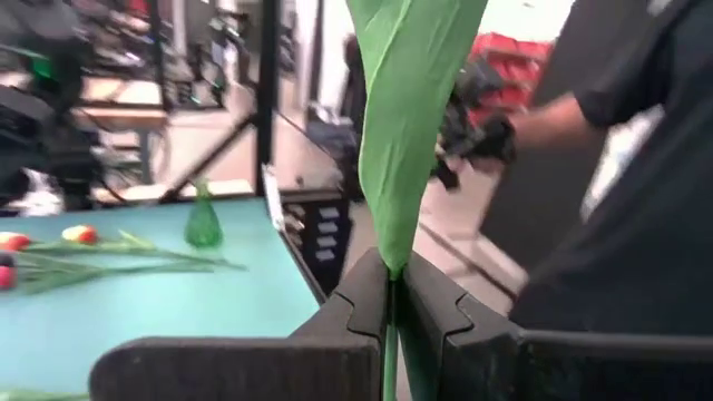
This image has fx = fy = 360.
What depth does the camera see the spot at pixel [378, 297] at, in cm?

About 7.3 cm

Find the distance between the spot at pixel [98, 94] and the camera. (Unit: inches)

About 65.9 in

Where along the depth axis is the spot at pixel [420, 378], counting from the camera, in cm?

About 7.5 cm

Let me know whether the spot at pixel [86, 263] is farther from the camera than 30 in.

No

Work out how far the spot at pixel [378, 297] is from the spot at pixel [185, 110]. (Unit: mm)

About 1975 mm

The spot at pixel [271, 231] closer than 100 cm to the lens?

Yes

